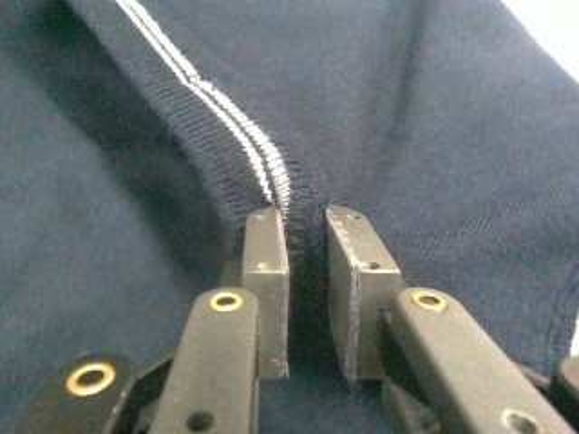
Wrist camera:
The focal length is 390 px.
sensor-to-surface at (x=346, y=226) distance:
9 cm
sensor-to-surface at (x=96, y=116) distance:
17 cm
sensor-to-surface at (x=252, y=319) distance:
6 cm
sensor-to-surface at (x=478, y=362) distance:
6 cm
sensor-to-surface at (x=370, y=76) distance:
18 cm
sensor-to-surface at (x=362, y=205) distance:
13 cm
